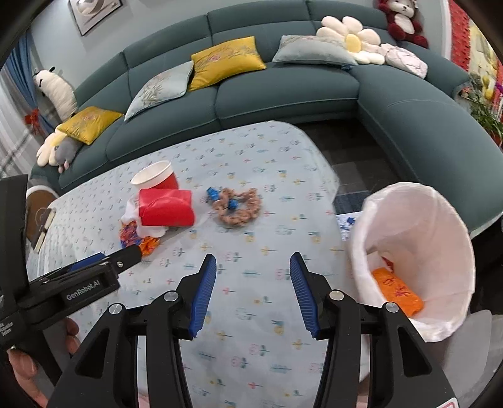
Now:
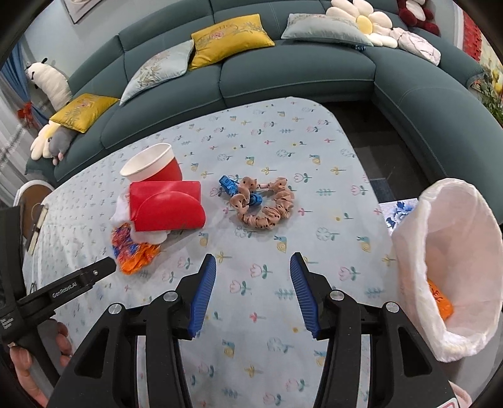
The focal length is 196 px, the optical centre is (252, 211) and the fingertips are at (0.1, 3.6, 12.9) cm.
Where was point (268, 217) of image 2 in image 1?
[240, 217]
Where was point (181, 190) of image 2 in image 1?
[177, 197]
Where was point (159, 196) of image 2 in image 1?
[161, 200]
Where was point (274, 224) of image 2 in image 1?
[244, 221]
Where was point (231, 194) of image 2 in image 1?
[214, 200]
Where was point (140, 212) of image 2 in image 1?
[146, 212]
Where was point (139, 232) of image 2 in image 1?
[144, 227]
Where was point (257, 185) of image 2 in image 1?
[233, 194]
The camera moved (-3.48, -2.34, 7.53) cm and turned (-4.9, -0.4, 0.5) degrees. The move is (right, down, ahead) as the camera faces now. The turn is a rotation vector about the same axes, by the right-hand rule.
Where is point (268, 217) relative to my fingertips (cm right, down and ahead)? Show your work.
Match in image 1: (240, 217)
Lens distortion: small
With the camera's turn undone = (240, 217) rotated by (4.9, 0.4, -0.5) degrees = (241, 200)
Shift in x = 241 - 268 = -27 px
Pixels from centre = 241 - 252 = -11 px
Depth = (focal length · move right - pixels from centre · move ahead) / shift = (196 · (-3.48) - (-11) · 7.53) / (-27) = (-682.08 - (-82.83)) / (-27) = -599.25 / (-27) = 22.2 cm
Right of the camera = (x - centre x) · depth / focal length = (268 - 252) · 22.2 / 196 = 1.8 cm
Down from the camera = (y - centre y) · depth / focal length = (217 - 211) · 22.2 / 196 = 0.7 cm
From the fingertips = (right, down, depth) - fingertips = (1.8, 0.7, 22.2) - (0.1, 3.6, 12.9) = (1.7, -2.9, 9.3) cm
Between the fingers? no
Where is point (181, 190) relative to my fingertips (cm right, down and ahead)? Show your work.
Match in image 1: (177, 197)
Lens distortion: small
With the camera's turn undone = (177, 197) rotated by (4.9, 0.4, -0.5) degrees = (178, 181)
Shift in y = 181 - 190 = -9 px, too small to triangulate
Depth ≈ 21.9 cm
Right of the camera ≈ -8.4 cm
Down from the camera ≈ -2.4 cm
From the fingertips = (right, down, depth) - fingertips = (-8.4, -2.4, 21.9) - (0.1, 3.6, 12.9) = (-8.5, -6.0, 9.0) cm
Between the fingers? no
